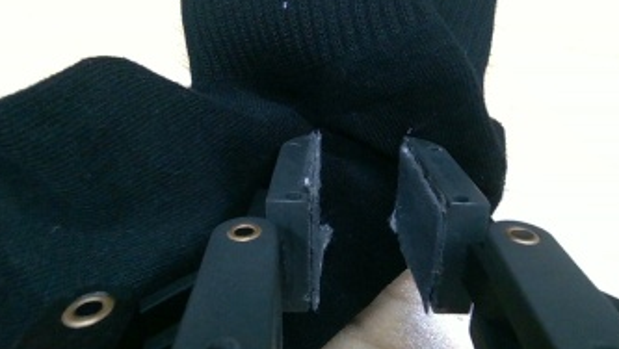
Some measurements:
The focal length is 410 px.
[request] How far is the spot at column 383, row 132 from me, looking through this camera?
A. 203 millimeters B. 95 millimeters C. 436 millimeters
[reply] B
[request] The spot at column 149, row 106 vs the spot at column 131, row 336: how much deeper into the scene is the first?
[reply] 31 millimeters
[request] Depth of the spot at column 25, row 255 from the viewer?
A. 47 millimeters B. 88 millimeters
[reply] B
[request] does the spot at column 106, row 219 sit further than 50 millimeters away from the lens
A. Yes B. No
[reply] A
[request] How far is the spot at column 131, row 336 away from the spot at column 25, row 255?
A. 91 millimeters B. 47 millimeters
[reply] B
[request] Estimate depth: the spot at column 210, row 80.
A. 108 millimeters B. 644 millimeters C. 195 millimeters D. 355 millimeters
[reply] A
